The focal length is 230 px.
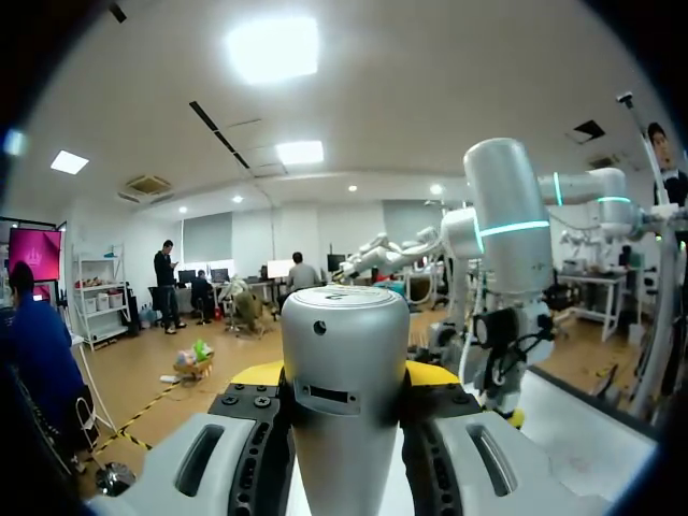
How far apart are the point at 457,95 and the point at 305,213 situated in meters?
3.81

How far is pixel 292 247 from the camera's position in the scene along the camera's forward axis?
473.6cm

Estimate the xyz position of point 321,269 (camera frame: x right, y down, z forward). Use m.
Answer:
(-0.578, 0.061, 4.757)

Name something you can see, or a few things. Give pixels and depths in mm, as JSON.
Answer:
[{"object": "silver probe", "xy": [344, 344], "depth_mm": 69}]

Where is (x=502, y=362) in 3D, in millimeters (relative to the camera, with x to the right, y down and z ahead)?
(186, 117, 213)

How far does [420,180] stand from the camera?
395.1cm

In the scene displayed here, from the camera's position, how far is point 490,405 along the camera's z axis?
212 mm

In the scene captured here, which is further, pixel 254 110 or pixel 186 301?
pixel 186 301

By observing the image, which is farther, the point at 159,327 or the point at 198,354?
the point at 159,327

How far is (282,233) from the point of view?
4703mm

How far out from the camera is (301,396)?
0.243 feet

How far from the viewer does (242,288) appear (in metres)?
3.62

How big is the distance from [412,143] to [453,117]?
81.4 centimetres

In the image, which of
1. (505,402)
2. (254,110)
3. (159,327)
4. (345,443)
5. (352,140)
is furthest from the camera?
(159,327)

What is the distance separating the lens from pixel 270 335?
3324 millimetres

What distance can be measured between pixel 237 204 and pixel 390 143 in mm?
3428

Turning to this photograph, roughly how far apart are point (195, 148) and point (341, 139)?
1901 millimetres

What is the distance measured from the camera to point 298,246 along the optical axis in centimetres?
474.8
